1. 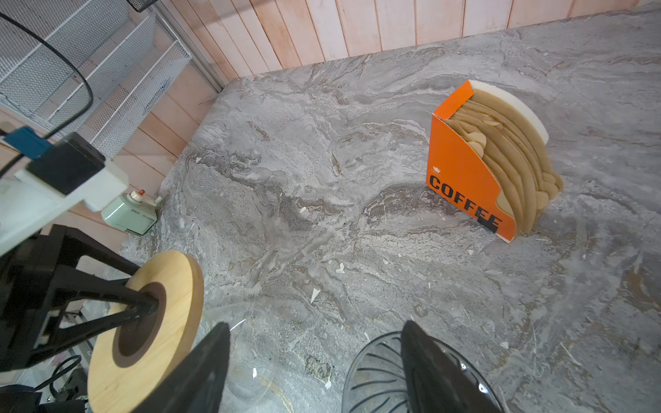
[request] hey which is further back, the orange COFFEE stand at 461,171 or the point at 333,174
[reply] The point at 333,174.
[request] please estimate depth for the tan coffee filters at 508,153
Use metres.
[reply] 0.219 meters.
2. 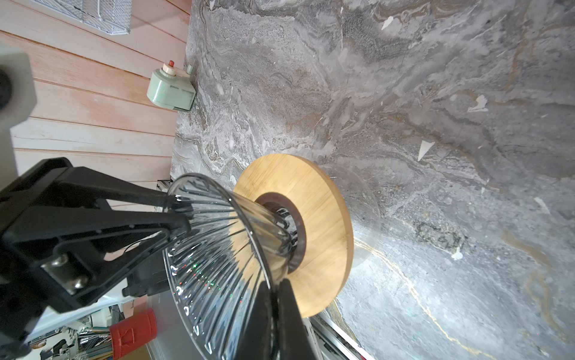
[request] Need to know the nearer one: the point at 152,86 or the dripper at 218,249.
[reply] The dripper at 218,249.
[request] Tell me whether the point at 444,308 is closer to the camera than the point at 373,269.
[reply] Yes.
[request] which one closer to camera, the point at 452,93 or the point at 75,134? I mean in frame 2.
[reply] The point at 452,93.
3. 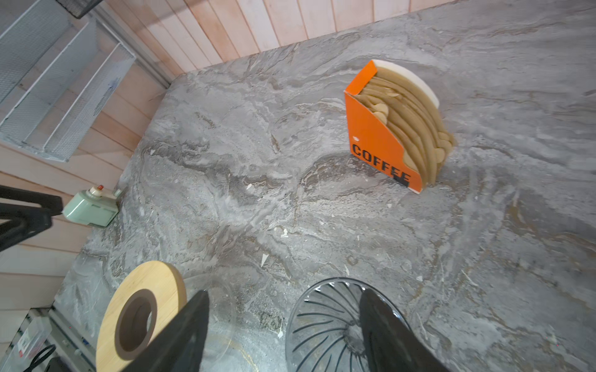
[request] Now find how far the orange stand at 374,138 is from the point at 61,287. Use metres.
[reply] 0.781 meters.
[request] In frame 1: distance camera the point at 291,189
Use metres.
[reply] 0.426 meters.
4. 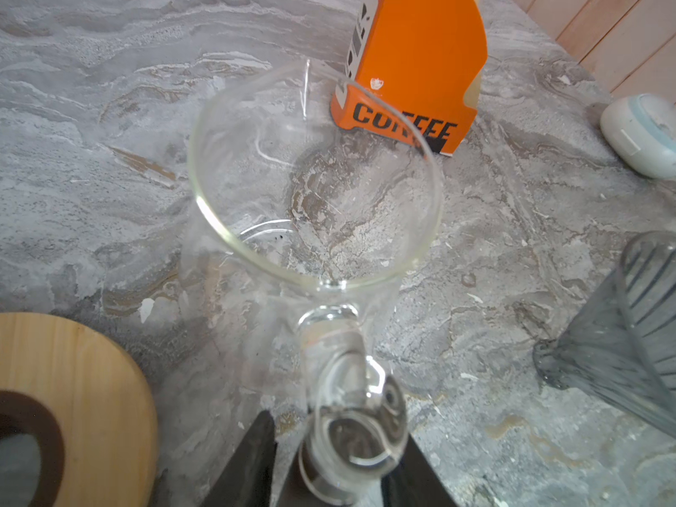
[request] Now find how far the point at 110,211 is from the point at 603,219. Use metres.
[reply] 0.429 meters.
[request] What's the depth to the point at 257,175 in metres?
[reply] 0.209 meters.
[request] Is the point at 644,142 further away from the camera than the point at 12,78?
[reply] Yes.
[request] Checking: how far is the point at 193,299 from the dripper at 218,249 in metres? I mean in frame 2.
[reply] 0.037 meters.
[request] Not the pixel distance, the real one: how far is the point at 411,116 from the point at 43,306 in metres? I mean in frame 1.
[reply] 0.462 meters.
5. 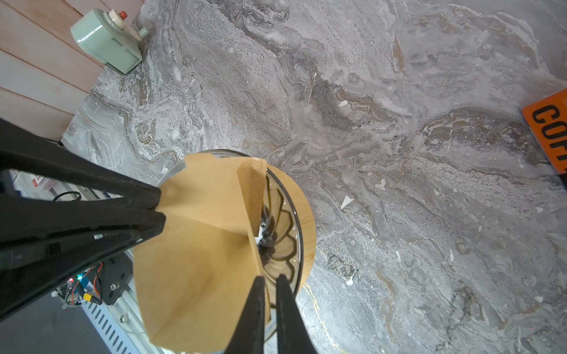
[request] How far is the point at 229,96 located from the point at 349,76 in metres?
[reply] 0.194 meters.
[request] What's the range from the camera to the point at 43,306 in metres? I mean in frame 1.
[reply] 0.153 meters.
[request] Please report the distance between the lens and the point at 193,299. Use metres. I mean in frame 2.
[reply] 0.146 meters.
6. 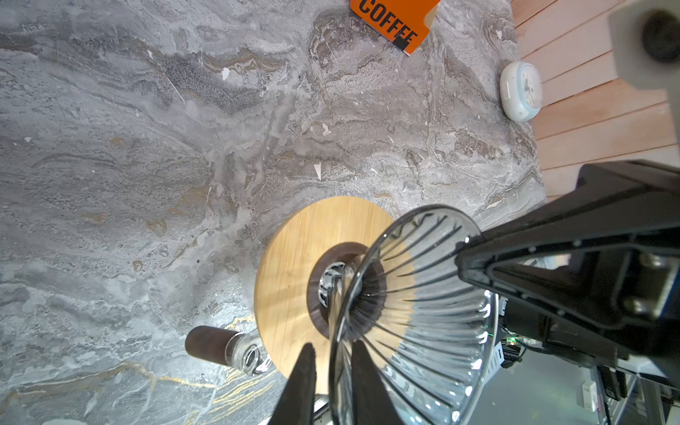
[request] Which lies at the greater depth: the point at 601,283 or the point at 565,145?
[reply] The point at 565,145.
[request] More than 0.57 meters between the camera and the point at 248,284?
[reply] No.
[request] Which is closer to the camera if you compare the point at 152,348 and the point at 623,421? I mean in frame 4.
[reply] The point at 152,348.
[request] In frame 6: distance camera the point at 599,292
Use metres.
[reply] 0.114 meters.
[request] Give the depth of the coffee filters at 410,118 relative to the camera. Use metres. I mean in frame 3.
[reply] 0.233 meters.
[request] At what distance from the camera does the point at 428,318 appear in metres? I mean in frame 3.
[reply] 0.221 meters.
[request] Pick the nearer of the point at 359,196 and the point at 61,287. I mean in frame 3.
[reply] The point at 359,196.
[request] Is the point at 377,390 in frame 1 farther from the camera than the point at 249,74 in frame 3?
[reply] No.
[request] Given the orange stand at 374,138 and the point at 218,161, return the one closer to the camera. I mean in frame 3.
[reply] The orange stand at 374,138.
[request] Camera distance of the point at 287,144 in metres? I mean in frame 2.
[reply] 0.305 meters.
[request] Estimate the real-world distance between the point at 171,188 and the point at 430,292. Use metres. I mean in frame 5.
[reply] 0.294 meters.
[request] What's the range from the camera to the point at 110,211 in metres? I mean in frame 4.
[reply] 0.170 meters.
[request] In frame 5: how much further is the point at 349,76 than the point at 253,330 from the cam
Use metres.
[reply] 0.228 meters.
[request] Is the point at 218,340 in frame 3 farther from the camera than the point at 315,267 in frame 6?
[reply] Yes.
